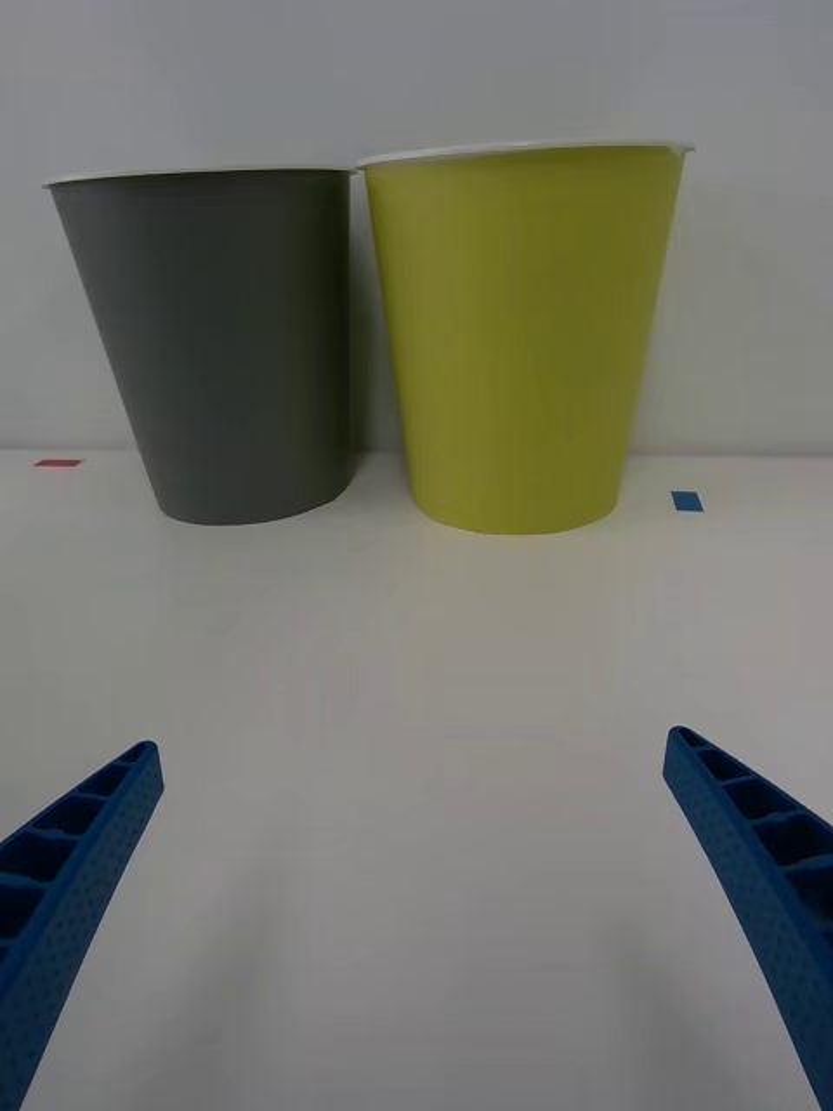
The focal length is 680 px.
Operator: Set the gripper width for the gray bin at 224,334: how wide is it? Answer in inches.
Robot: Best guess: 6.5 in.
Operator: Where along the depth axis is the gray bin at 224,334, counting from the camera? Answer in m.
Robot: That's 0.428 m.
